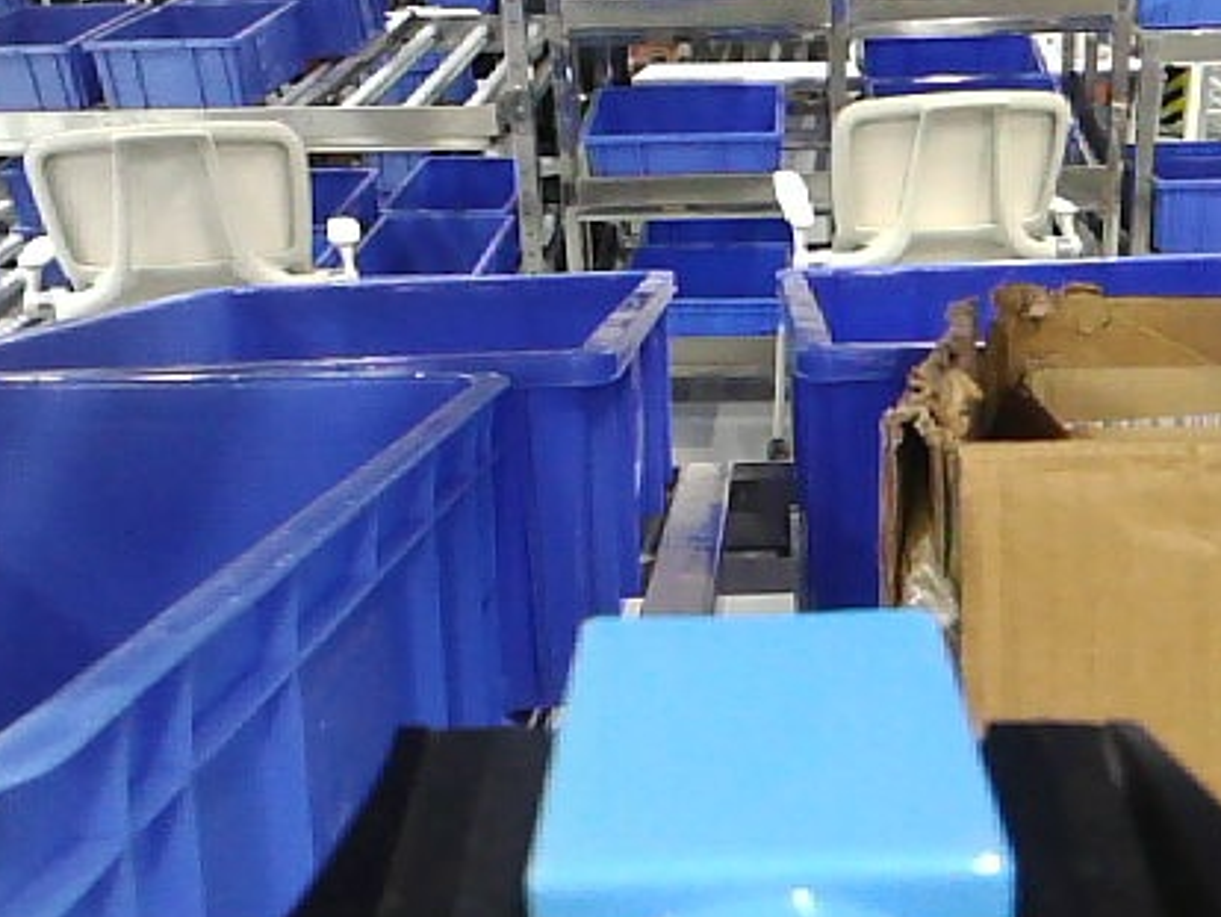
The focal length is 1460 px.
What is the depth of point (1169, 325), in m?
0.544
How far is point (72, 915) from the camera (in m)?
0.254
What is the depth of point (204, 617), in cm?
29.2
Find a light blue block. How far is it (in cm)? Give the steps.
Pixel: (771, 883)
Edges: (529, 900), (1013, 900)
Size in the image = 1013 − 529 = 484 px
True size ≈ 2.8 cm
Depth = focal length × true size ÷ size in the image = 1460 × 2.8 ÷ 484 = 8.4 cm
